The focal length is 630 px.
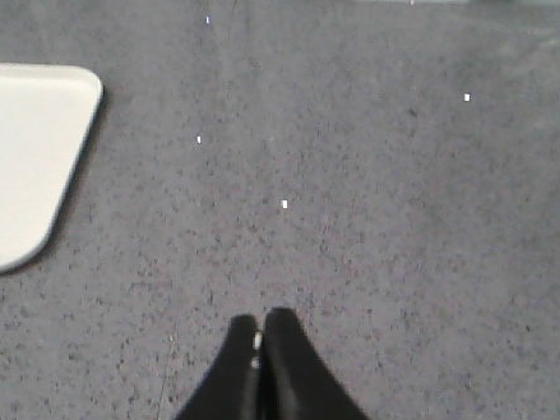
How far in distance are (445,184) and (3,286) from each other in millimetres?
316

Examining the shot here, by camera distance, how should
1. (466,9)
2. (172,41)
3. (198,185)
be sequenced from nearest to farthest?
(198,185) → (172,41) → (466,9)

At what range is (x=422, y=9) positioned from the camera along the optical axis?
2.096ft

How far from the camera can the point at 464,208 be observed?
0.455m

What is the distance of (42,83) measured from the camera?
538 mm

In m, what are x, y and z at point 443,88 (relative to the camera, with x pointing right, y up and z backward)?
(0.142, 0.105, -0.549)

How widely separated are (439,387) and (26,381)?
0.768ft

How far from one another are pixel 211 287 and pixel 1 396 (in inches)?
5.26

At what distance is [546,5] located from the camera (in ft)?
2.124

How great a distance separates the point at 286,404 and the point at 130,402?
0.959ft

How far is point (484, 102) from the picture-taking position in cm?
53.8

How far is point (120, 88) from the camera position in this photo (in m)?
0.540

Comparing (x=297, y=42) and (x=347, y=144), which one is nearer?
(x=347, y=144)

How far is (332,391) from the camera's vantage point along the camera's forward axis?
0.086 metres

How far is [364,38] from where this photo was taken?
0.602 metres

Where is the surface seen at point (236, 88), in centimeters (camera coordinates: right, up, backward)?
(-3.8, 10.6, -54.4)

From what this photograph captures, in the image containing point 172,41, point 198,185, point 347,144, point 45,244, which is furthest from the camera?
point 172,41

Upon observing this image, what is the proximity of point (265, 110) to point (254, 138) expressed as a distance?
0.120 ft

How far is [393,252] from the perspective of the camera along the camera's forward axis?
1.404 feet

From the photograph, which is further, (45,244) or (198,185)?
(198,185)

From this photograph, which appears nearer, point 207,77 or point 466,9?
point 207,77

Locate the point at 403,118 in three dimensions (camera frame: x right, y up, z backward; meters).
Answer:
(0.102, 0.076, -0.521)

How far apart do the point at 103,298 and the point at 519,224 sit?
11.29 inches
